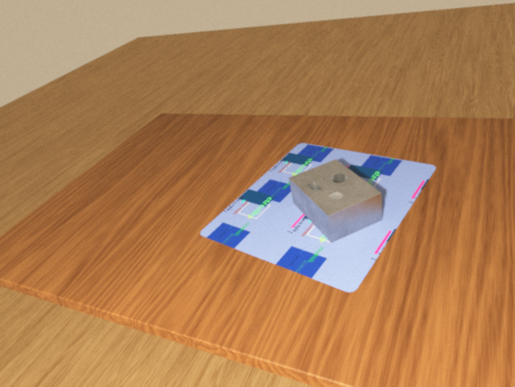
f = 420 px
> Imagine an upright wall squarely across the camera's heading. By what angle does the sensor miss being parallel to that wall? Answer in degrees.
34
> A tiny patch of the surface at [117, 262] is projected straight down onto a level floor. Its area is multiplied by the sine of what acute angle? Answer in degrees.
90
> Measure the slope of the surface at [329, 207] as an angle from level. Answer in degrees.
0
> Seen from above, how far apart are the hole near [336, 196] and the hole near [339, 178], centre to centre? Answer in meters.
0.060
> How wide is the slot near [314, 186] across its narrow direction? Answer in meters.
0.016
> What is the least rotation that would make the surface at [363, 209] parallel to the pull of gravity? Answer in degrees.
0
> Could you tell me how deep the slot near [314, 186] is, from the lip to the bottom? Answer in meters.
0.016
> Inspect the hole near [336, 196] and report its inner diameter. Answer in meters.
0.025
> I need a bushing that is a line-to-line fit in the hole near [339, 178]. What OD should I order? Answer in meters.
0.032
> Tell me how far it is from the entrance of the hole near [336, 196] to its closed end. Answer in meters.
0.004
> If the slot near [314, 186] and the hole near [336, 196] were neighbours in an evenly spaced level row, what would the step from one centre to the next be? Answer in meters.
0.056
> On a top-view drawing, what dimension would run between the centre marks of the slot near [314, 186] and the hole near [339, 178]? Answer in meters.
0.054
